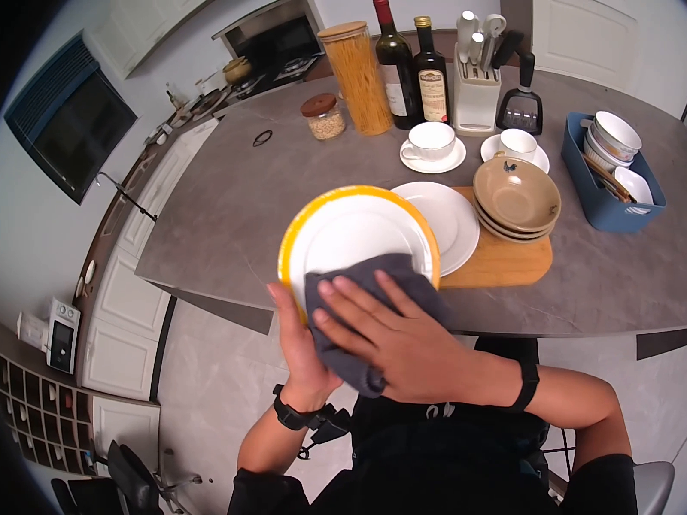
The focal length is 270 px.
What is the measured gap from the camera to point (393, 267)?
0.283 metres

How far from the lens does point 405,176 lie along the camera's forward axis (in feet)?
1.620

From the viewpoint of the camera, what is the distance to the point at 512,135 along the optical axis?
384 mm

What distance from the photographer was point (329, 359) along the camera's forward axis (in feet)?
0.806

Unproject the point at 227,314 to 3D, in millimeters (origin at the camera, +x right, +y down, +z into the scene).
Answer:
(-414, 196, 863)

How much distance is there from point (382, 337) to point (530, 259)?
0.865 ft

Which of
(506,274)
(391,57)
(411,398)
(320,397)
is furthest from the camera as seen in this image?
(391,57)

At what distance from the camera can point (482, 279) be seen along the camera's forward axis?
34.4 cm

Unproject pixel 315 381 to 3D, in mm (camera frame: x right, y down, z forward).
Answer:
(-33, 131, 259)

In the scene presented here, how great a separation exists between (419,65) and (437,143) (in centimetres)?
17.5

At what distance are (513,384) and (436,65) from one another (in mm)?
554

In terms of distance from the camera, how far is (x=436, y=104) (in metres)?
0.466

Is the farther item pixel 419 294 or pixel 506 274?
pixel 506 274

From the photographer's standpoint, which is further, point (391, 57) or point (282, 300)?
point (391, 57)

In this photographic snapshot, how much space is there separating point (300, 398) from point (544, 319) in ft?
1.137

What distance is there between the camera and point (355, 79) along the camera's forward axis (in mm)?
461

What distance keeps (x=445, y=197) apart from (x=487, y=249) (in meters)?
0.103

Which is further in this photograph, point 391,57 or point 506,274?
point 391,57

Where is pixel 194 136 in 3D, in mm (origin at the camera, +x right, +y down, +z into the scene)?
(-1327, -1034, 1872)

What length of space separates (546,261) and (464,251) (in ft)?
0.455

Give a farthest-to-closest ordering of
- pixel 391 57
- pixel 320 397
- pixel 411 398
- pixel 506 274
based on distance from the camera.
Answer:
pixel 391 57, pixel 506 274, pixel 320 397, pixel 411 398

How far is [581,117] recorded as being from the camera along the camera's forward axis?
31.0cm

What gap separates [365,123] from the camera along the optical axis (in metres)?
0.570
